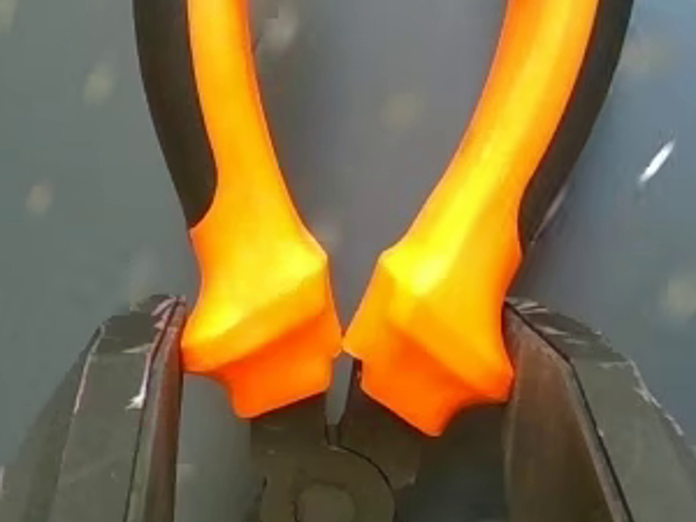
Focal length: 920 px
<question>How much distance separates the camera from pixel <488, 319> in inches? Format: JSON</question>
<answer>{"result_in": 4.5}</answer>
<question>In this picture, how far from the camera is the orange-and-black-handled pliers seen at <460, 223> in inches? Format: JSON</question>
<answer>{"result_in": 4.3}</answer>
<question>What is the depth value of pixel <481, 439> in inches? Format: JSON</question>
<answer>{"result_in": 5.6}</answer>
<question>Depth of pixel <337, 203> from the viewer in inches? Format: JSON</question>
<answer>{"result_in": 5.8}</answer>
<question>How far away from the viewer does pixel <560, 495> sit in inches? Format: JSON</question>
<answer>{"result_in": 3.9}</answer>
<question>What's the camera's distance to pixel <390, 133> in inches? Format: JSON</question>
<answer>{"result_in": 5.7}</answer>
